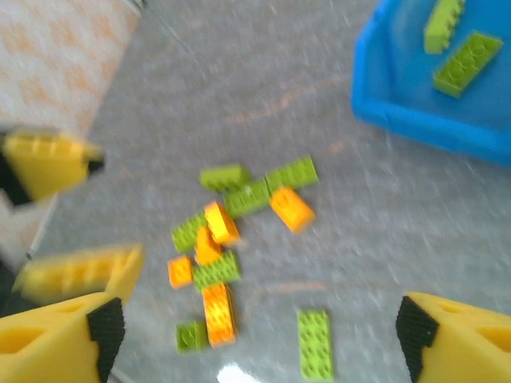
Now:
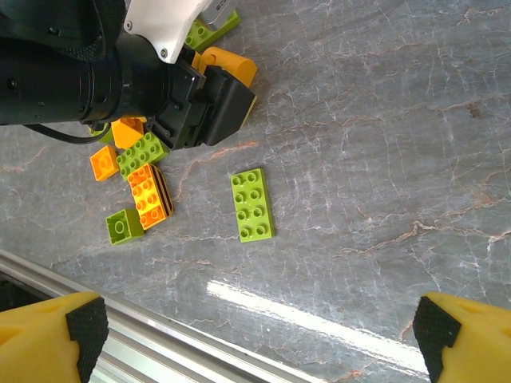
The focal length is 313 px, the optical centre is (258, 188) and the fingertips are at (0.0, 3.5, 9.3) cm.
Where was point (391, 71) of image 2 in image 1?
[449, 253]
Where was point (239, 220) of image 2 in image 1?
[303, 357]
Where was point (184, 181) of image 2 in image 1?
[252, 306]
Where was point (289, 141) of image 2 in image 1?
[354, 292]
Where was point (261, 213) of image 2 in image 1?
[324, 356]
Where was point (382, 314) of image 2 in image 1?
out of view
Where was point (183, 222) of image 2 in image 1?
[246, 343]
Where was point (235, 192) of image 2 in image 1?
[302, 330]
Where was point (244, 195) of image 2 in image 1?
[310, 334]
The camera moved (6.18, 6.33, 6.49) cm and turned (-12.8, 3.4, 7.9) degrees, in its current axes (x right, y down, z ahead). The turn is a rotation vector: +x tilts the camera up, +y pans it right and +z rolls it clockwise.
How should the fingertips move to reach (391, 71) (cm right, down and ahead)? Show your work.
Match in image 1: (449, 253)
Lens distortion: small
Without the rotation = (449, 253) rotated by (12.8, -3.4, -7.9) degrees = (424, 157)
Shift in y = 157 - 71 = 86 px
Pixels from centre = 157 - 188 = -31 px
Depth = (focal length * move down - pixels from centre * move ahead) / shift = (313 * 6.33 - (-31) * 6.49) / 86 = (1981.29 - (-201.19)) / 86 = 2182.48 / 86 = 25.4 cm
Right of the camera: about 10.8 cm
Down from the camera: about -9.6 cm
Offset = (right, down, depth) - fingertips = (10.8, -9.6, 25.4) - (0.0, 3.5, 9.3) = (10.8, -13.1, 16.1) cm
Between the fingers? no
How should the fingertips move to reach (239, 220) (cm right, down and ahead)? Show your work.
Match in image 1: (303, 357)
Lens distortion: small
Without the rotation = (303, 357) rotated by (12.8, -3.4, -7.9) degrees = (297, 269)
Shift in x = 297 - 239 = 58 px
Pixels from centre = 297 - 258 = 39 px
Depth = (focal length * move right - pixels from centre * move ahead) / shift = (313 * 6.18 - 39 * 6.49) / 58 = (1934.34 - 253.11) / 58 = 1681.23 / 58 = 29.0 cm
Right of the camera = (x - centre x) * depth / focal length = (239 - 258) * 29.0 / 313 = -1.8 cm
Down from the camera = (y - centre y) * depth / focal length = (220 - 188) * 29.0 / 313 = 3.0 cm
Offset = (right, down, depth) - fingertips = (-1.8, 3.0, 29.0) - (0.0, 3.5, 9.3) = (-1.8, -0.5, 19.7) cm
Between the fingers? no
